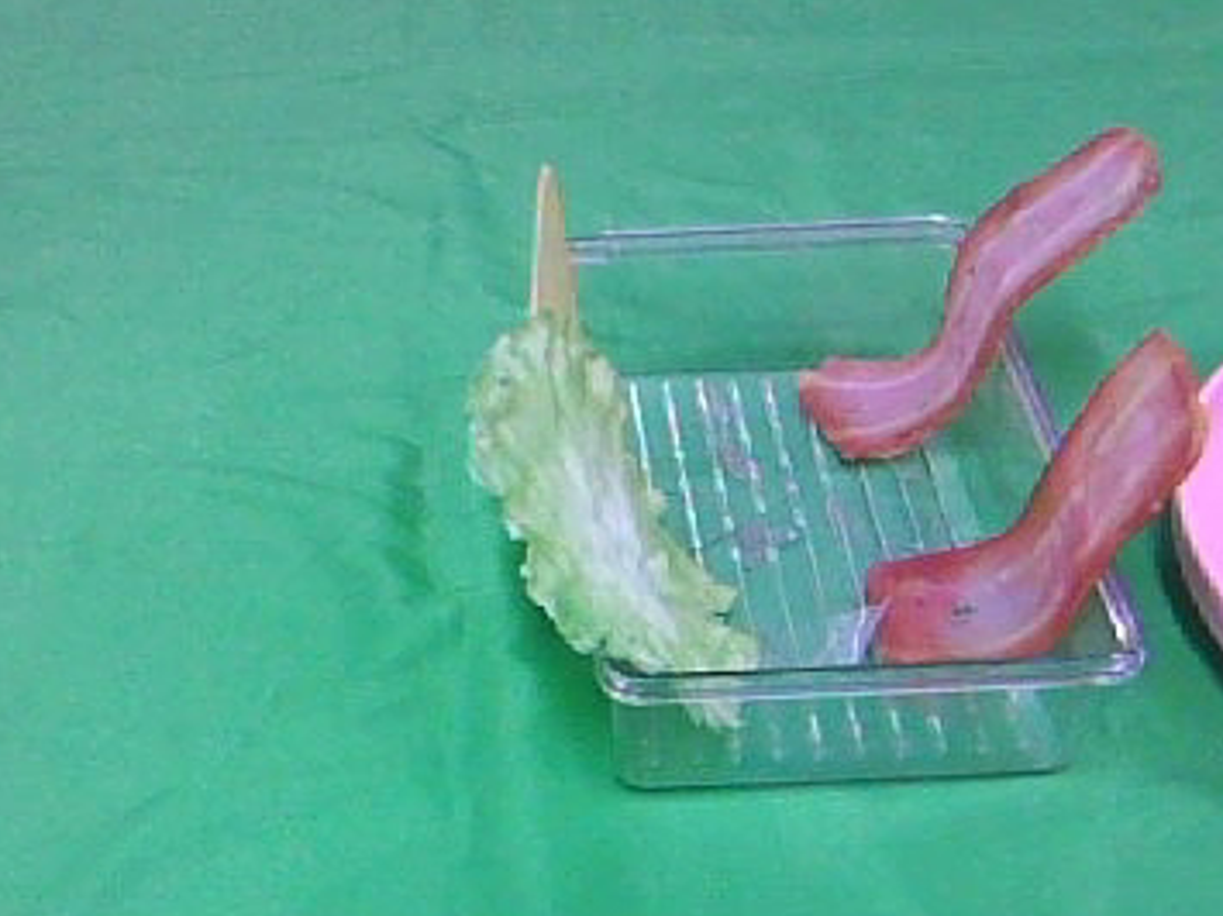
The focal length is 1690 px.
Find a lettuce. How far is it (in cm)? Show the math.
Pixel: (608, 573)
Endpoints: (497, 344), (672, 668)
Size in pixels = √((672 - 497)² + (668 - 344)²) = 368 px
Actual size ≈ 9.4 cm
Distance from the camera = focal length · actual size / size in pixels = 1690 · 9.4 / 368 = 43.2 cm
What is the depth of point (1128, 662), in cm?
41.5
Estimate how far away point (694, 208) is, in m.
0.629
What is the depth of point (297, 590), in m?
0.500
